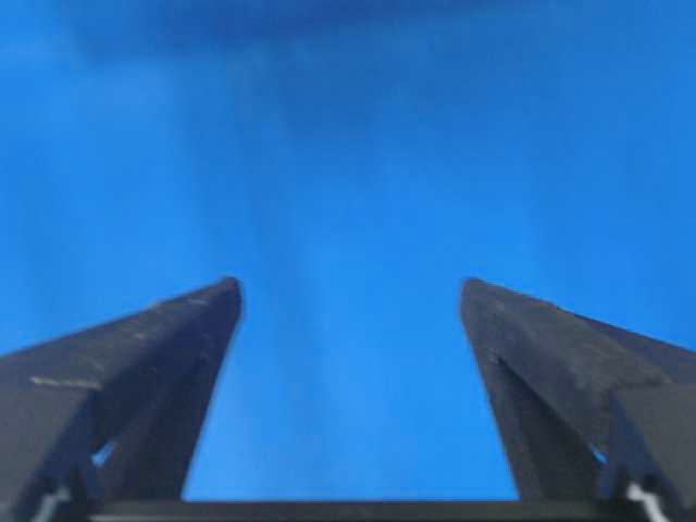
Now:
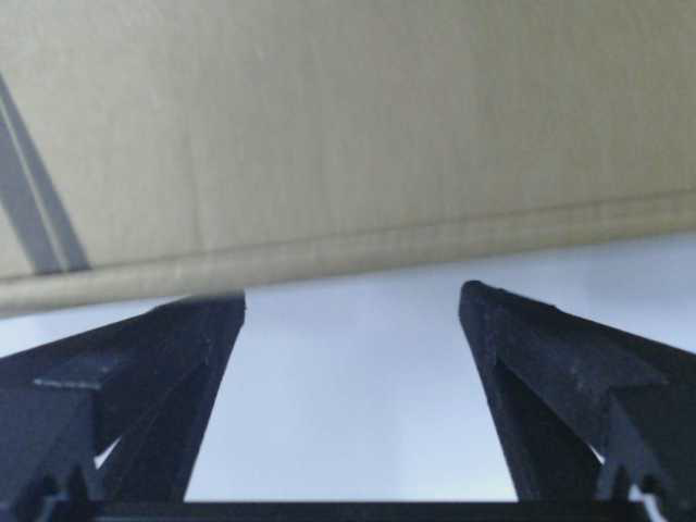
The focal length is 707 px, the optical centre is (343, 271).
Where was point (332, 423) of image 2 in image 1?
out of view
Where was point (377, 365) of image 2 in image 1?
out of view
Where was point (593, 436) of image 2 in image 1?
on the gripper
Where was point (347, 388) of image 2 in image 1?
out of view
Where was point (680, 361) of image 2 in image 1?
on the gripper
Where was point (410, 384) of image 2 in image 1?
out of view
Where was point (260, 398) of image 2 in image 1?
out of view
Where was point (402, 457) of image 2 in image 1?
out of view
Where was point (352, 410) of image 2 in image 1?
out of view
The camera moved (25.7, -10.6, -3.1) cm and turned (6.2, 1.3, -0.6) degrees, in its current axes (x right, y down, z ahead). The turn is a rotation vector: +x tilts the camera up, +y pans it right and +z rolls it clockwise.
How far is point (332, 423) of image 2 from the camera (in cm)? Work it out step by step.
Same point in image 1: out of view, so can't triangulate
Estimated depth ≈ 27.2 cm
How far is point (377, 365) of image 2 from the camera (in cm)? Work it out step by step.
Same point in image 1: out of view, so can't triangulate
Estimated depth ≈ 27.0 cm
